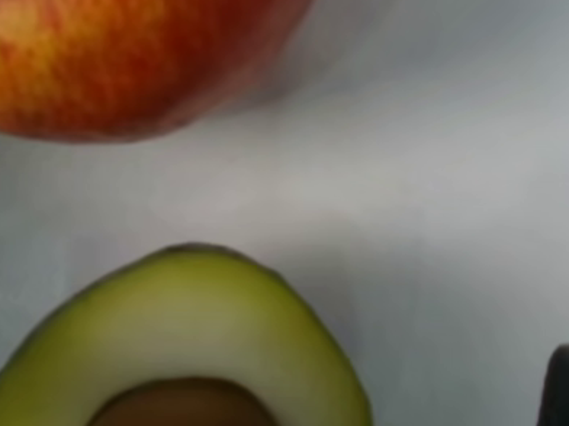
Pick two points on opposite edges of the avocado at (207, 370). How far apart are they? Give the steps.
True span ~ 5.3 cm
Endpoints: (2, 370), (353, 370)
Span in pixels = 353 - 2 = 351 px
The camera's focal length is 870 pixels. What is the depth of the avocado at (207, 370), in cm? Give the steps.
Depth = focal length * true span / span in pixels = 870 * 5.3 / 351 = 13.1 cm
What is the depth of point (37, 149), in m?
0.17
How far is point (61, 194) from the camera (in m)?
0.17
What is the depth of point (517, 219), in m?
0.16
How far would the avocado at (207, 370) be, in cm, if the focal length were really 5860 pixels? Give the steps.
Depth = focal length * true span / span in pixels = 5860 * 5.3 / 351 = 88.5 cm
